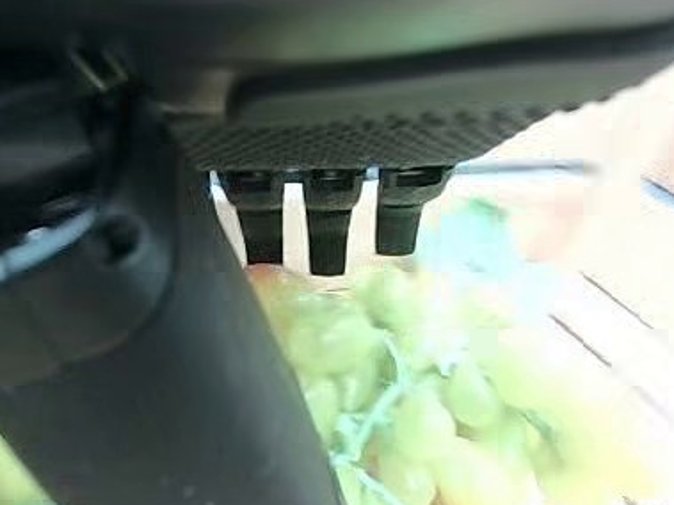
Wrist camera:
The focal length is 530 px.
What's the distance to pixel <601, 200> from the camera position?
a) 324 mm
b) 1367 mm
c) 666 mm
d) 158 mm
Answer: a
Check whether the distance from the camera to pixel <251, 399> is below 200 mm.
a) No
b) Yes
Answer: b
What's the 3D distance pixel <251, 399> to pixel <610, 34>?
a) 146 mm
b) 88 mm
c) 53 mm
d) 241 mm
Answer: c
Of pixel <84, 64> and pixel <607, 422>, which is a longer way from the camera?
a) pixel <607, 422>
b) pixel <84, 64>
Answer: a
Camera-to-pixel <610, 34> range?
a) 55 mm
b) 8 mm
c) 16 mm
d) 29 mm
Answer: a
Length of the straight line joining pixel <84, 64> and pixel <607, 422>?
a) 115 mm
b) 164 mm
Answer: b
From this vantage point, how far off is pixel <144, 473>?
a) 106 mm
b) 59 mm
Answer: b
